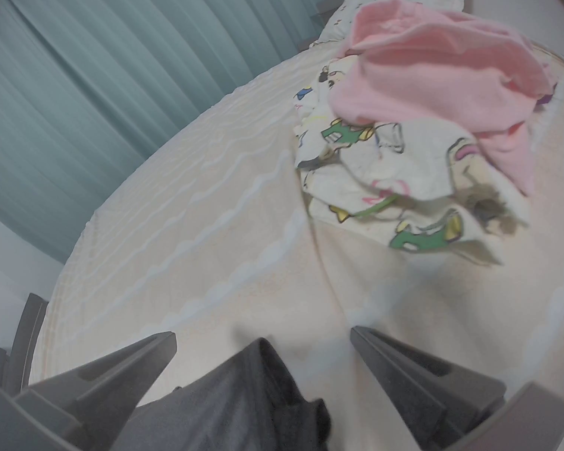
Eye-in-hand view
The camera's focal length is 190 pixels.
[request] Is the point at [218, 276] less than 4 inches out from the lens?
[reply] no
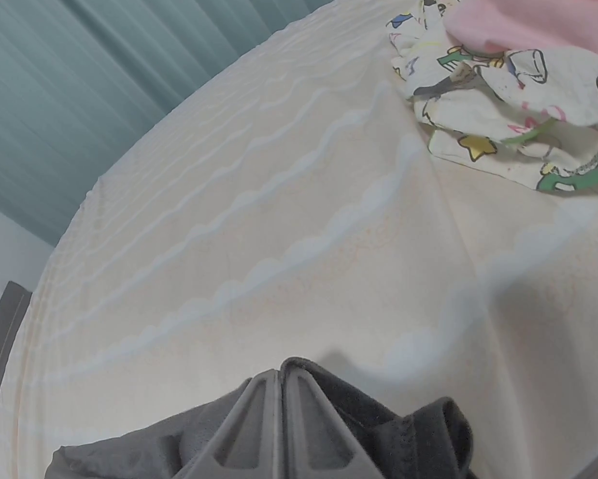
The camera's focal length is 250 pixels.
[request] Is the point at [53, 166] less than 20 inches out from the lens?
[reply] no
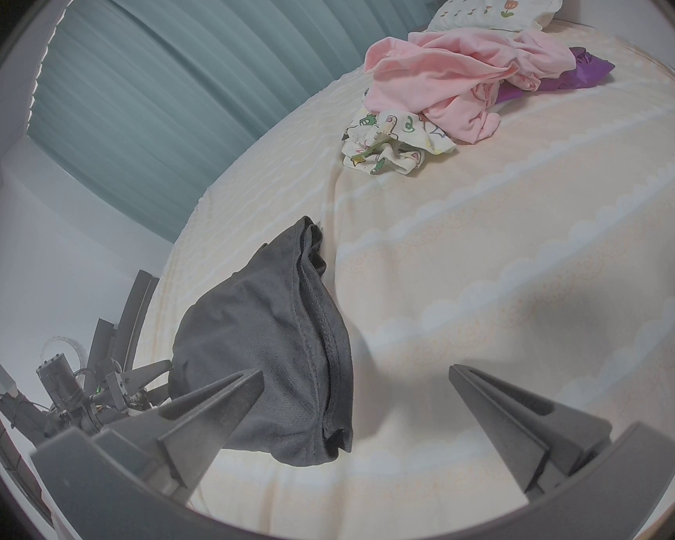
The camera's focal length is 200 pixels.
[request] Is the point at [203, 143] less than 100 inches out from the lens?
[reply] yes
